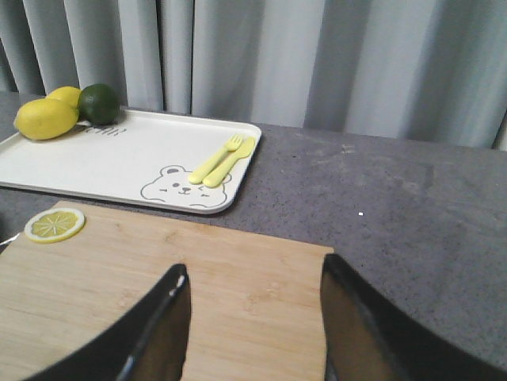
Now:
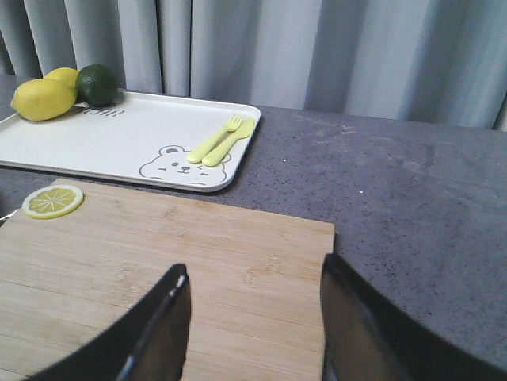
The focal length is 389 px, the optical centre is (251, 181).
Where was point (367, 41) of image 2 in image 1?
[366, 61]
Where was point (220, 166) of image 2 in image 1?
[221, 187]
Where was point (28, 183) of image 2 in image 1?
[30, 205]
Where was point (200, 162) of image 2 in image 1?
[201, 182]
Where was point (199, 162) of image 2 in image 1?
[200, 182]
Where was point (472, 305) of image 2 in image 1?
[471, 333]
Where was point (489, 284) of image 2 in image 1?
[488, 310]
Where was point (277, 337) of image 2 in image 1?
[277, 368]
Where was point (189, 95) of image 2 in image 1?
[190, 113]
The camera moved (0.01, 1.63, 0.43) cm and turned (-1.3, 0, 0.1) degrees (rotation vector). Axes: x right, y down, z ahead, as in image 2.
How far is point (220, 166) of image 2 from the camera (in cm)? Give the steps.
Same point in image 1: (221, 187)
Lens distortion: small
Corrected for the turn = (221, 187) rotated by (1.3, 0, -0.1) degrees = (221, 178)
Parallax in y = 178 - 166 = 12 px
Pixels from centre = 178 - 181 = -3 px
Depth = (focal length · move down - pixels from centre · move ahead) / parallax = (389 · 1.63 - (-3) · 0.43) / 12 = (634.07 - (-1.29)) / 12 = 635.36 / 12 = 52.9 cm
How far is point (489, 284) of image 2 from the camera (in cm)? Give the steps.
Same point in image 1: (488, 310)
Lens distortion: small
Corrected for the turn = (488, 310) rotated by (1.3, 0, -0.1) degrees = (487, 300)
Parallax in y = 300 - 284 = 16 px
Pixels from centre = 300 - 181 = 119 px
Depth = (focal length · move down - pixels from centre · move ahead) / parallax = (389 · 1.63 - 119 · 0.43) / 16 = (634.07 - 51.17) / 16 = 582.9 / 16 = 36.4 cm
